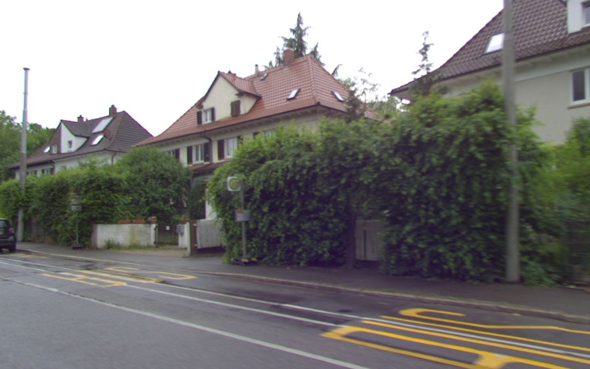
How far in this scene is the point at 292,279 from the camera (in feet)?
34.6

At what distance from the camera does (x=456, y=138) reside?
29.8 ft

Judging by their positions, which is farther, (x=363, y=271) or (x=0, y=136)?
(x=0, y=136)

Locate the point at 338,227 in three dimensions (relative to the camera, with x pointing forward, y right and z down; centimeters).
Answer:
(1158, 110, 105)

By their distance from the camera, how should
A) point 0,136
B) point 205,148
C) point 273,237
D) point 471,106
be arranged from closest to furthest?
point 471,106 < point 273,237 < point 205,148 < point 0,136

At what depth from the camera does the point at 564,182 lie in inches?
423

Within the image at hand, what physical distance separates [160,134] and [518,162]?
34.0 m

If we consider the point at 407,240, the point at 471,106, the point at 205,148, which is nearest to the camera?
the point at 471,106

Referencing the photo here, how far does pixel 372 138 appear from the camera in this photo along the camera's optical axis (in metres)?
10.8

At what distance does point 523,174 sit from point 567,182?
14.2 feet

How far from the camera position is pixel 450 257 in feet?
30.7

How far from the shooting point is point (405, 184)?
10.0m

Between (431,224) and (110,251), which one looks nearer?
(431,224)

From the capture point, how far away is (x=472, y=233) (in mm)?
9182

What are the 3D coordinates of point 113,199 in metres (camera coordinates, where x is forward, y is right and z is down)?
(22.00, -8.33, 0.69)

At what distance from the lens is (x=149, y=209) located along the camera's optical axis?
90.6 feet

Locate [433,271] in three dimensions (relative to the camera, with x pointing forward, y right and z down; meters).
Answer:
(9.93, 3.02, 1.83)

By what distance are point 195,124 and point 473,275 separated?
3005 centimetres

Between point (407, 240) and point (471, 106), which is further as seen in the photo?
point (407, 240)

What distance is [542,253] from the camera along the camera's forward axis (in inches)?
352

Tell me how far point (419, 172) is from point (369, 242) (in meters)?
2.49

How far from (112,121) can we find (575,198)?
46.4 meters

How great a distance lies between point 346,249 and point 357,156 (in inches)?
102
